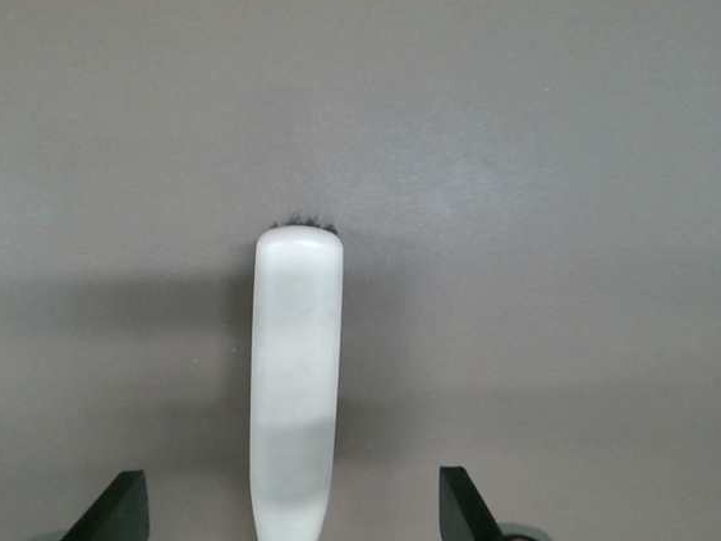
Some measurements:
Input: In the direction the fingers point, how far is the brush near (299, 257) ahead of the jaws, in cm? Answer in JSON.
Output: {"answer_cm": 5}
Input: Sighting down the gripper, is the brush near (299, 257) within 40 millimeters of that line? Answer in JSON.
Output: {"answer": false}
